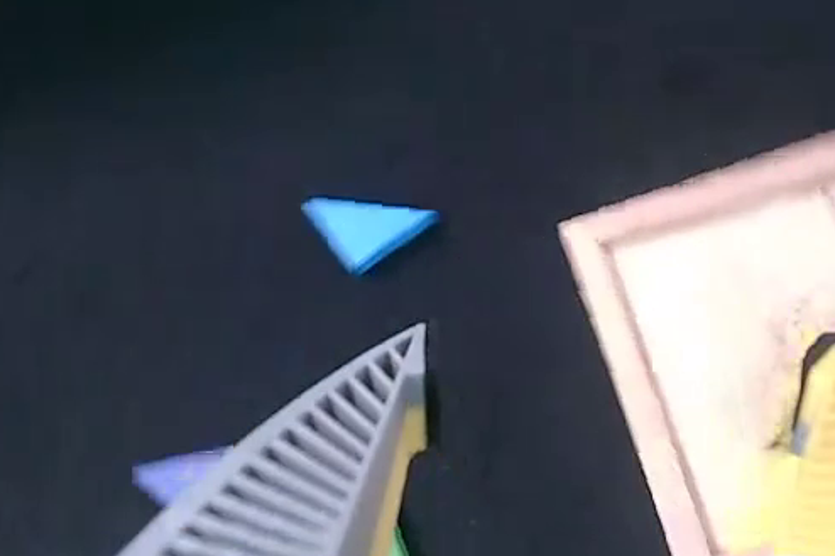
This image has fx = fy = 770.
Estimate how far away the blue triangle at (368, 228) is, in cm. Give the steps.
Actual size ≈ 2.6 cm
Edge pixels: (363, 273), (371, 203)
Apparent size = √((371 - 363)² + (273 - 203)²) = 70 px
Distance = focal length × actual size / apparent size = 770 × 2.6 / 70 = 28.6 cm
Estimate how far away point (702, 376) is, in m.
0.24
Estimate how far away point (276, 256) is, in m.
0.28
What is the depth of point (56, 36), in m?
0.34
